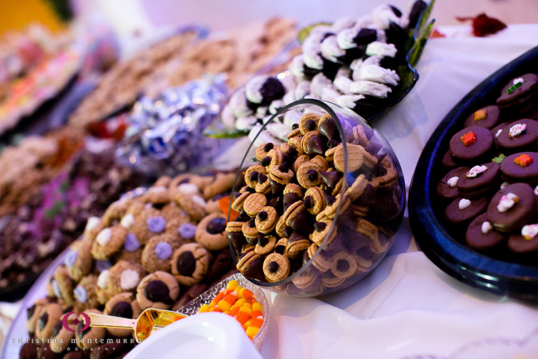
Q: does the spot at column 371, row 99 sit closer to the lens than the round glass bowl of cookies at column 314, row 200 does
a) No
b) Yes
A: a
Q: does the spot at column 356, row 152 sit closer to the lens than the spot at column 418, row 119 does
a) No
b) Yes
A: b
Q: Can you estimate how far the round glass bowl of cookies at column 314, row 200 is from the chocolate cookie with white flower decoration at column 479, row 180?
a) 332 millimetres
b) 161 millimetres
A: b
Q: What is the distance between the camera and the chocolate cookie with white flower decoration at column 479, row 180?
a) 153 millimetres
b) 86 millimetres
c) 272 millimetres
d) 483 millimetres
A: d
